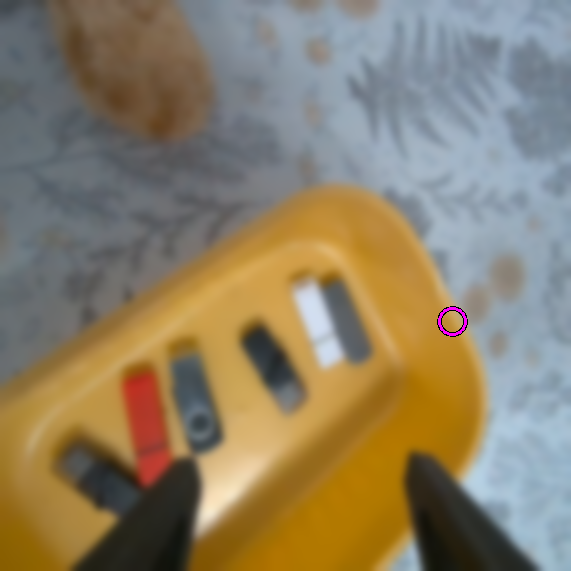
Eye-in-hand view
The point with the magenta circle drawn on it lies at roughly 6.8 in from the camera.
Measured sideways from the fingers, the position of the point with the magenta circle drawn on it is 3.3 in to the right.
